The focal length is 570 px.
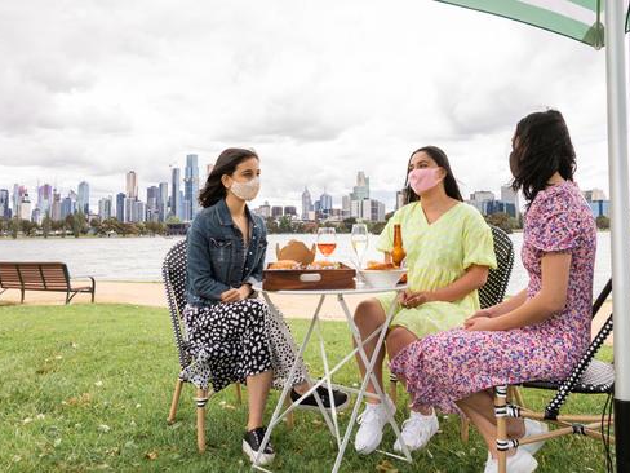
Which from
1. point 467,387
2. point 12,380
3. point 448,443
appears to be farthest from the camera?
point 12,380

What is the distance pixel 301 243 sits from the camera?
3181 mm

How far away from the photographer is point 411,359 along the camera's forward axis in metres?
2.66

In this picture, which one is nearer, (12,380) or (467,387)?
(467,387)

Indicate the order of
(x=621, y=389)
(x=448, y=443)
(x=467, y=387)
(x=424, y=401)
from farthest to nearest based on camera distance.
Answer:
(x=448, y=443) → (x=424, y=401) → (x=467, y=387) → (x=621, y=389)

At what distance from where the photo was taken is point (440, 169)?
3448 mm

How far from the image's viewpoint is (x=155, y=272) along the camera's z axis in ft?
108

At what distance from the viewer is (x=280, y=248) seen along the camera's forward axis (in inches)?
128

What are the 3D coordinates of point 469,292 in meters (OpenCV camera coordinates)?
(0.90, 0.33, 3.27)

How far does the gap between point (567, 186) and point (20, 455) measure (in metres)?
3.12

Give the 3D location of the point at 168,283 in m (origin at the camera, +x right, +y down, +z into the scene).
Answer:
(-0.93, 0.30, 3.71)

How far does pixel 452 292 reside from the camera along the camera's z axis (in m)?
3.23

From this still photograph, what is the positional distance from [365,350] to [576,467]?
1.26 metres

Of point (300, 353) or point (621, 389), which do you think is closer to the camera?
point (621, 389)

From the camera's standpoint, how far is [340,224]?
3.17m

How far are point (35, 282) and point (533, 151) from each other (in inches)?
487

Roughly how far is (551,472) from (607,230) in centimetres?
143

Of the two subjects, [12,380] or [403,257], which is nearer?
[403,257]

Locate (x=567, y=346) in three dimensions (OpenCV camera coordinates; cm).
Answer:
(105, 46, 231)

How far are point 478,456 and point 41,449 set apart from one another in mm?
2431

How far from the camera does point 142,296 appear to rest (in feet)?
51.6

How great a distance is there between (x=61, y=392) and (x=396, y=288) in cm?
312

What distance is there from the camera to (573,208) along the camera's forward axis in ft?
7.46
